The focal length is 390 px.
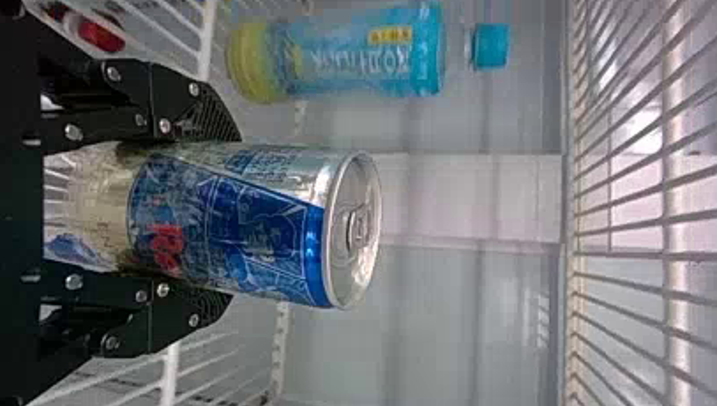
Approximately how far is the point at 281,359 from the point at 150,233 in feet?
1.037

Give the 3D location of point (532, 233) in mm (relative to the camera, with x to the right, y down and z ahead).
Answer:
(161, 29, 351)

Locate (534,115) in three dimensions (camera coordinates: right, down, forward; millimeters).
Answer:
(178, -89, 385)

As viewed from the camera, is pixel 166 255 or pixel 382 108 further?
pixel 382 108

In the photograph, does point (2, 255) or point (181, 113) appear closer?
point (2, 255)

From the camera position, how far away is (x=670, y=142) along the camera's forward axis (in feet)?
0.595

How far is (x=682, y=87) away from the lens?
0.587 feet

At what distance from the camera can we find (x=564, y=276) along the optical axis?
0.330m

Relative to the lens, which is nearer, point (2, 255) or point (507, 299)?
point (2, 255)

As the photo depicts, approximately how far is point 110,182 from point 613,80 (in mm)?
307

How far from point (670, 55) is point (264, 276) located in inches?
8.48

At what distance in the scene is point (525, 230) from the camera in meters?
0.353

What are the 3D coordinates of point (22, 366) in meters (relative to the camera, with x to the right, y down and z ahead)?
(-0.073, 0.036, 0.084)

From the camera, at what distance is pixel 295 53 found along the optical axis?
0.277m

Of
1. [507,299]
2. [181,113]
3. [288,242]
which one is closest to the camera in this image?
[288,242]

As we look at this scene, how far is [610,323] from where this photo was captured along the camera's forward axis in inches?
13.13

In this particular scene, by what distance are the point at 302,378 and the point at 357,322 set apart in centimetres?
8.5

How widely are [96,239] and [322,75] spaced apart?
0.619 ft

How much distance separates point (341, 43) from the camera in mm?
266

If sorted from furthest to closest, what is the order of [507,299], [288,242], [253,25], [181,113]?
[507,299] > [253,25] > [181,113] > [288,242]

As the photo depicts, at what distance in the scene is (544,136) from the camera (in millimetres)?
379

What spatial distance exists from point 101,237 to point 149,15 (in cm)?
48.0

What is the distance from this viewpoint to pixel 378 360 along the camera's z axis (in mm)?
389
